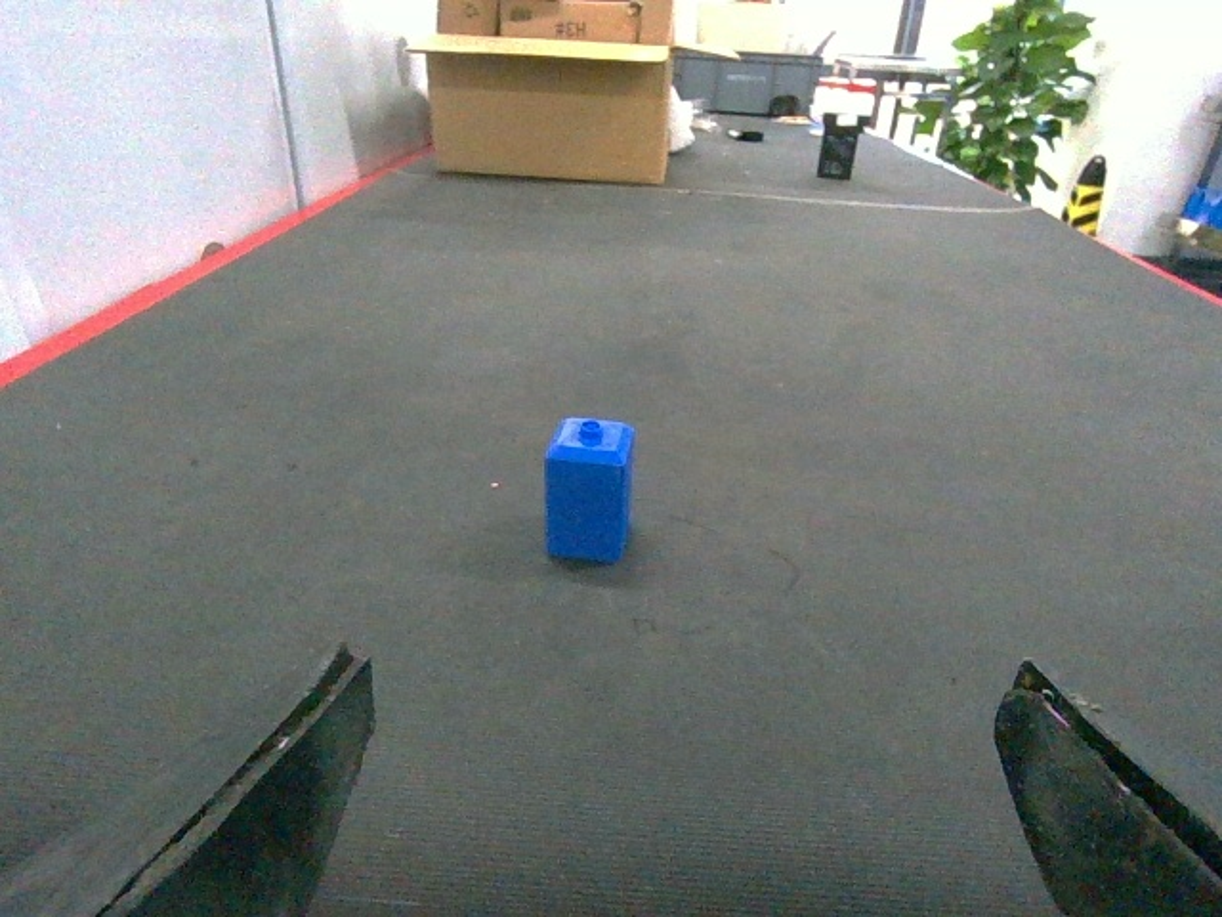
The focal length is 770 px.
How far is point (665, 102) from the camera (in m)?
1.42
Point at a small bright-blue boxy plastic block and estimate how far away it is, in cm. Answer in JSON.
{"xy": [587, 467], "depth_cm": 42.1}
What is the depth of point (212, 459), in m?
0.54
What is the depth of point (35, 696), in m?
0.36
